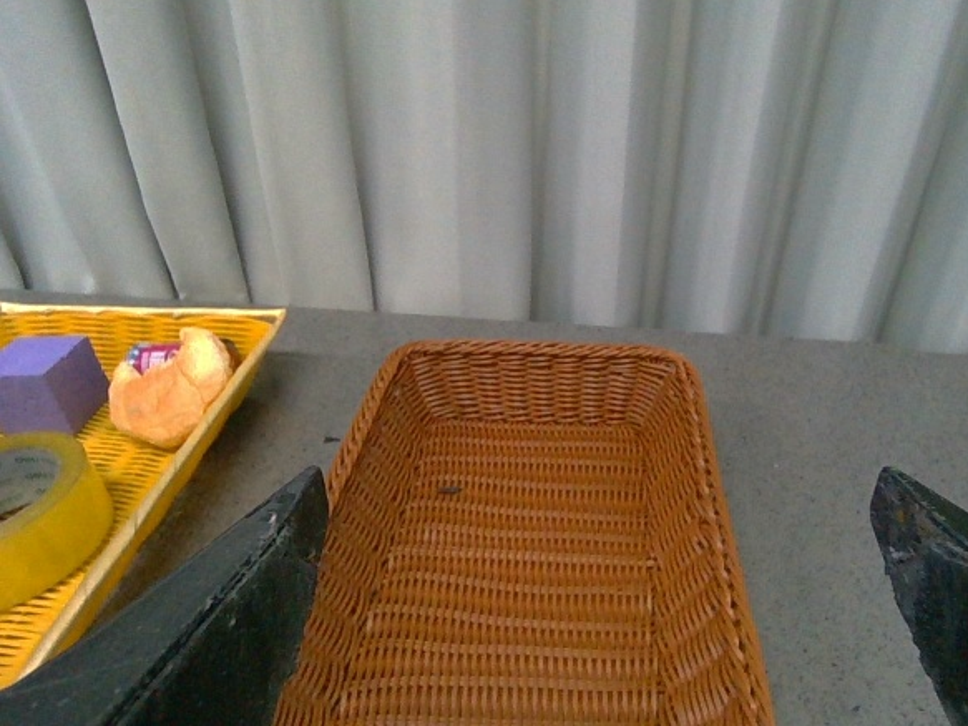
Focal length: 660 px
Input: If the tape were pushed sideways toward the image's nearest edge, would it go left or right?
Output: left
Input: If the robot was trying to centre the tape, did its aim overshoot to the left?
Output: no
